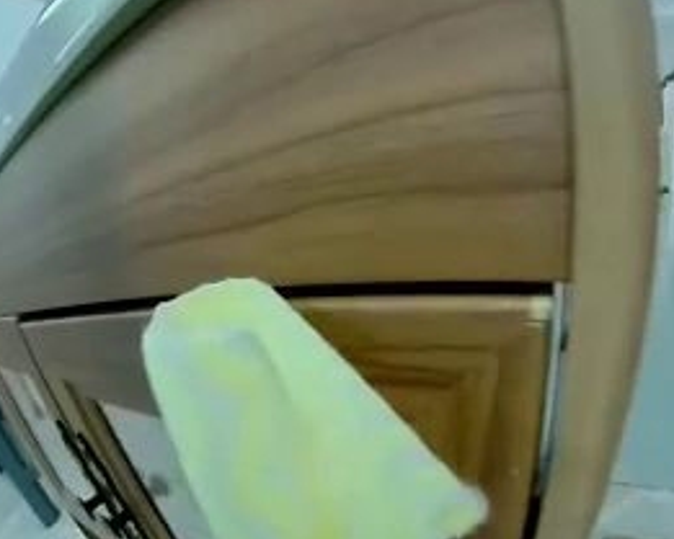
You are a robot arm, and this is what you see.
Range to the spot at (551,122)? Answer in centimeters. about 5.3cm
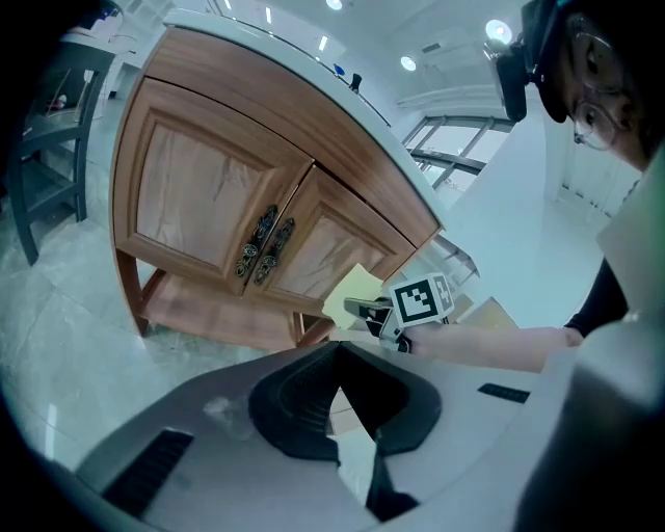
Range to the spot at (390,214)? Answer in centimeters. about 25.6cm
